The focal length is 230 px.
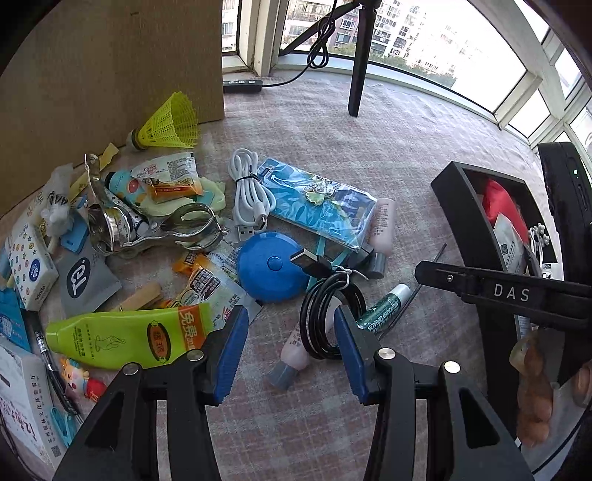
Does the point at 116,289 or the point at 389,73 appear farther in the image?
the point at 389,73

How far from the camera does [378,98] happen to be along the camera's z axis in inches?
11.64

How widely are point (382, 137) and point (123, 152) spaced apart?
12.19 inches

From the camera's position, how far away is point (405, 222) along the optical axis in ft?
0.666

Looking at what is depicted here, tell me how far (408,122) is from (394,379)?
36.1 cm

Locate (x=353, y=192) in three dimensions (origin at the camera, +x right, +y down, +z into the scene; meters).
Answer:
(0.051, -0.050, 0.183)

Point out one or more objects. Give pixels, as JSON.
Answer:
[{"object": "black coiled cable", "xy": [327, 315]}]

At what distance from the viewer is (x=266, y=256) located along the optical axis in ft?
0.492

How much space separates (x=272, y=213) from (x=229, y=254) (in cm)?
4.5

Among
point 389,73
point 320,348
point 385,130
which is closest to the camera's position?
point 320,348

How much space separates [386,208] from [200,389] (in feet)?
0.596

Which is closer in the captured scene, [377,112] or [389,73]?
[377,112]

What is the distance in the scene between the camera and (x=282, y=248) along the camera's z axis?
15.6 cm

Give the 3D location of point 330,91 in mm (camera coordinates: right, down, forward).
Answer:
(56, -237, 274)

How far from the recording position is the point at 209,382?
66mm

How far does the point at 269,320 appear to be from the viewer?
0.496 feet

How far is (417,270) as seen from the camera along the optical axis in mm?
159

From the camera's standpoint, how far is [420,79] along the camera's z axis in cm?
35.8
